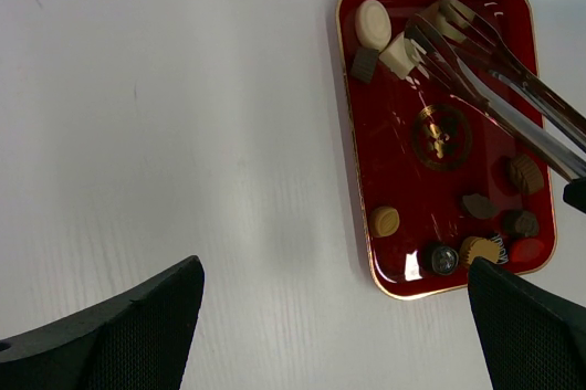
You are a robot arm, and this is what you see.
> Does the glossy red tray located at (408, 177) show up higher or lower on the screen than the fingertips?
higher
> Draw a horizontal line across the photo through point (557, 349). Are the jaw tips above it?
yes
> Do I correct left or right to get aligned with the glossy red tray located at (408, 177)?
right
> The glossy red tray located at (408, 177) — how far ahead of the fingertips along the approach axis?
159mm
